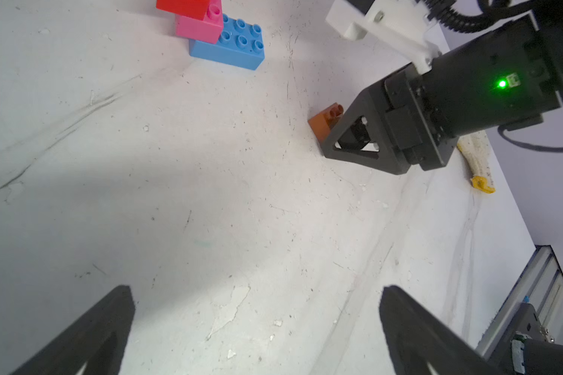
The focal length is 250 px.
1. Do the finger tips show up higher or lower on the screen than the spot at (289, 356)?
The finger tips are higher in the image.
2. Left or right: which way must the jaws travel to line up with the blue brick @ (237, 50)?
With the gripper as reference, the blue brick @ (237, 50) sits to the left.
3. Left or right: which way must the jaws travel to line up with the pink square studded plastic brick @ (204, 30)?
With the gripper as reference, the pink square studded plastic brick @ (204, 30) sits to the left.
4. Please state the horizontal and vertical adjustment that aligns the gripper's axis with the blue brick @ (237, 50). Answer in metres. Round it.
Aligning the claw with the blue brick @ (237, 50) in gripper coordinates takes 0.02 metres left and 0.07 metres up.
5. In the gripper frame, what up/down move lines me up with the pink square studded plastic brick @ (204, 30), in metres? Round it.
For the arm to point straight at the pink square studded plastic brick @ (204, 30), its up/down shift in the gripper frame is 0.08 metres up.
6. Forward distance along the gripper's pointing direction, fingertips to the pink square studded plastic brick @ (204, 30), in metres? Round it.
Projected onto the approach axis, the distance from the fingertips to the pink square studded plastic brick @ (204, 30) comes to 0.15 metres.
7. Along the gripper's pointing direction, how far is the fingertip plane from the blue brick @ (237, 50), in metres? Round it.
Along the tool axis, the blue brick @ (237, 50) sits beyond the tool tip by 0.17 metres.
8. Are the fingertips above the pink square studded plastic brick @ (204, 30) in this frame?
No.
